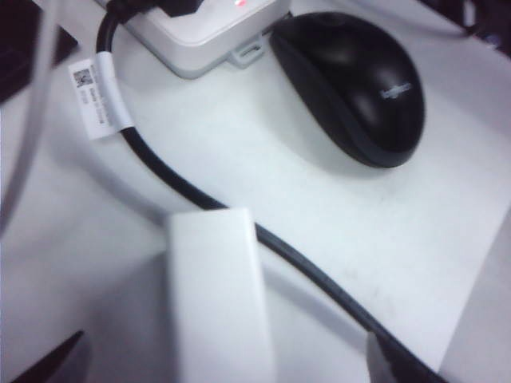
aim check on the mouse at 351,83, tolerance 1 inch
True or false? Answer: false
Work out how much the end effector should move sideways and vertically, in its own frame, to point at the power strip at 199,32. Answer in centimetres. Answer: left by 2.4, up by 6.1
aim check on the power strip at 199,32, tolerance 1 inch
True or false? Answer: false
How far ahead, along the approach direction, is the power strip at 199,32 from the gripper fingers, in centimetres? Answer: 13.3
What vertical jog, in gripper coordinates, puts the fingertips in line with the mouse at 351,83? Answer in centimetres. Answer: up by 3.9
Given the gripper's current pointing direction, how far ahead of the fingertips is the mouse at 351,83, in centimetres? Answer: 12.1
